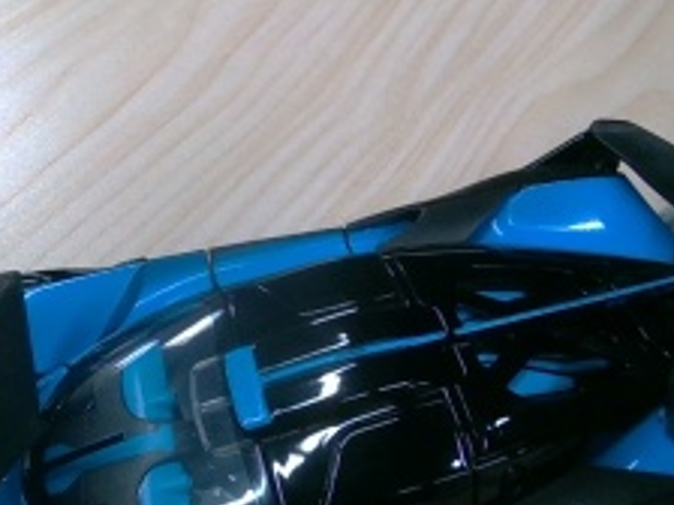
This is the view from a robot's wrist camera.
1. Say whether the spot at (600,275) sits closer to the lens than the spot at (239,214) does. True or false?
true
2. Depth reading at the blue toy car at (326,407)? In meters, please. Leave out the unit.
0.09
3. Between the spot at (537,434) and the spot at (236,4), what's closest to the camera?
spot at (537,434)
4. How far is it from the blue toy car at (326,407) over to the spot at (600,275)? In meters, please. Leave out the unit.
0.05
